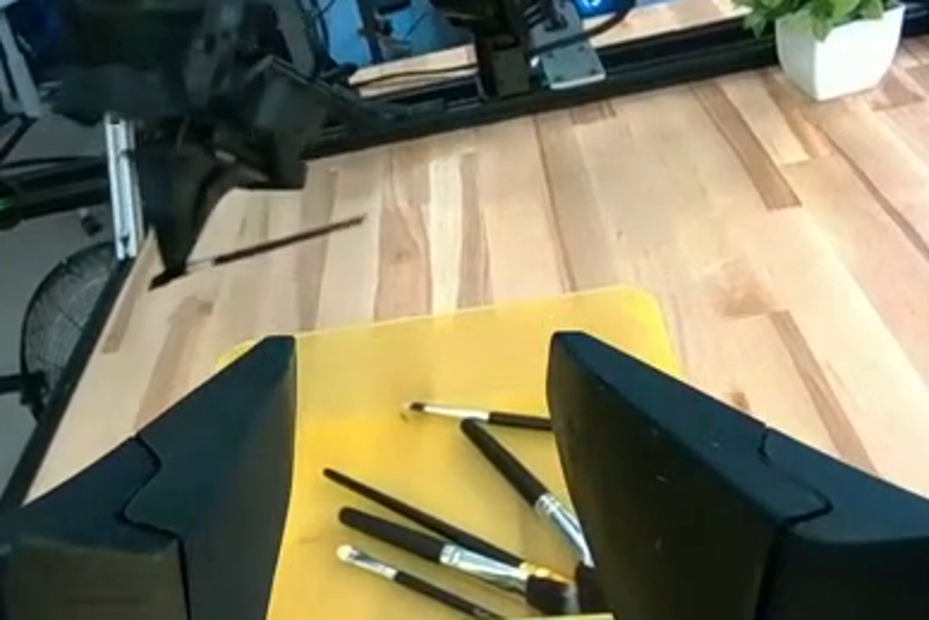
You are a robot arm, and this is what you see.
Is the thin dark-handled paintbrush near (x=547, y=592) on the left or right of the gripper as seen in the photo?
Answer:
right
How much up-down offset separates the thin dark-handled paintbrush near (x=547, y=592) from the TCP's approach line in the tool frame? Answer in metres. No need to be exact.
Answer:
down: 0.22
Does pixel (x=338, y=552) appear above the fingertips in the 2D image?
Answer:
no
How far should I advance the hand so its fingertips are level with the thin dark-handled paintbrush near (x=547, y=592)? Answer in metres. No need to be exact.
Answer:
0.18
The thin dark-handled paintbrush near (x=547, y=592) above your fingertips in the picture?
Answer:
no
